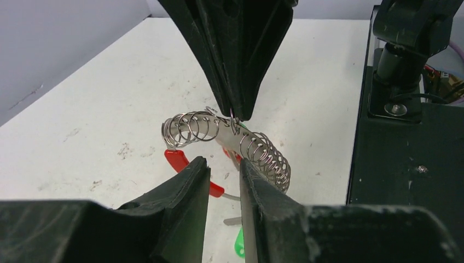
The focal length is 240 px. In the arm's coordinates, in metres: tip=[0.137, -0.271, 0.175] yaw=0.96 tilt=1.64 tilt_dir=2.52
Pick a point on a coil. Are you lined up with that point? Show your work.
Coil: pixel (192, 127)
Going straight down, the gripper lands at: (248, 248)
Offset right in the picture ≈ -0.021 m
Offset up in the picture ≈ 0.027 m
Picture right, in the arm's axes = (cos(yaw), sin(yaw)) = (cos(0.96), sin(0.96)) = (0.574, 0.819)
Picture up, in the arm's axes = (-sin(yaw), cos(yaw)) = (-0.819, 0.574)
Move = offset right * picture right + offset up * picture up = -0.021 * (0.574, 0.819) + 0.027 * (-0.819, 0.574) = (-0.034, -0.002) m
Goal = tip + move = (0.137, -0.271) + (-0.034, -0.002) = (0.103, -0.273) m
Distance to move = sqrt((-0.034)^2 + (-0.002)^2) = 0.034 m
Lined up (within 0.02 m)? 0.034 >= 0.02, so no
